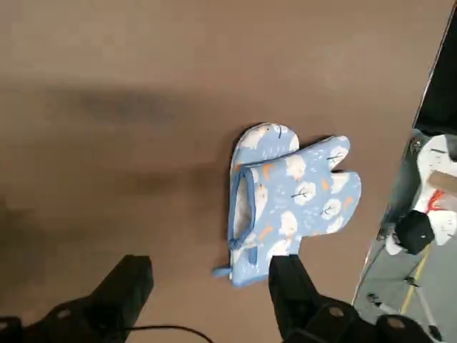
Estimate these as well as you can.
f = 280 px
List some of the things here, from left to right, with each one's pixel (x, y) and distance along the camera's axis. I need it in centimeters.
- blue oven mitt: [277, 202]; 37.9 cm
- yellow stick: [417, 275]; 238.9 cm

